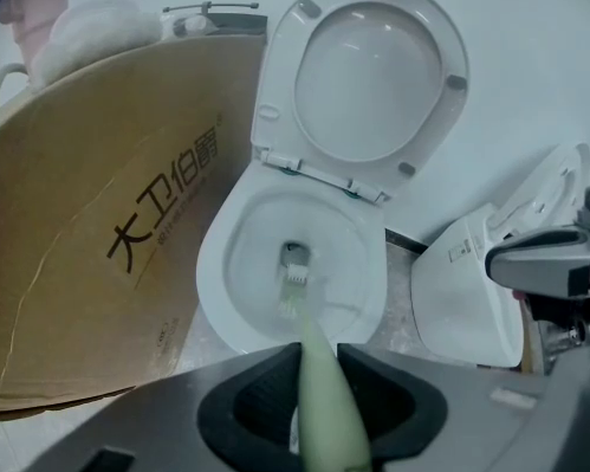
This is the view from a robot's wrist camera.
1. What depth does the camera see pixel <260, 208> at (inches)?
Around 17.0 inches.
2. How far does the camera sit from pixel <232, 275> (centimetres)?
33.2 centimetres.
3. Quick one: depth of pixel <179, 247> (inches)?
Approximately 15.0 inches.
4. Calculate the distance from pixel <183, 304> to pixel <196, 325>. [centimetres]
They're about 12.6 centimetres apart.
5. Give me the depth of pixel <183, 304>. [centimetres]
Estimated at 45.0 centimetres.
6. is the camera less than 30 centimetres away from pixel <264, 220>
no
